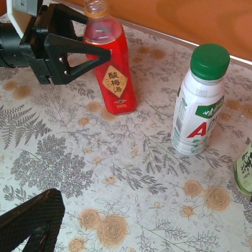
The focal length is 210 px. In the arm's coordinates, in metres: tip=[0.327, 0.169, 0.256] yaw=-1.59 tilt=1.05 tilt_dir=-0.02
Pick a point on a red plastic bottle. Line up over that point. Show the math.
Red plastic bottle: pixel (113, 79)
Going straight down, the gripper lands at: (157, 240)
Gap right in the image ~ -0.068 m
Gap up in the image ~ 0.222 m
Image right, in the arm's axes = (cos(yaw), sin(yaw)) = (cos(-1.59), sin(-1.59)) = (-0.019, -1.000)
Image up, in the arm's axes = (-sin(yaw), cos(yaw)) = (1.000, -0.019)
Move = gap right * image right + gap up * image up = -0.068 * (-0.019, -1.000) + 0.222 * (1.000, -0.019) = (0.223, 0.064) m
Goal = tip + move = (0.327, 0.169) + (0.223, 0.064) = (0.550, 0.233) m
Distance to move = sqrt(0.223**2 + 0.064**2) = 0.232 m
Lined up to begin with (within 0.02 m)? 0.232 >= 0.02, so no
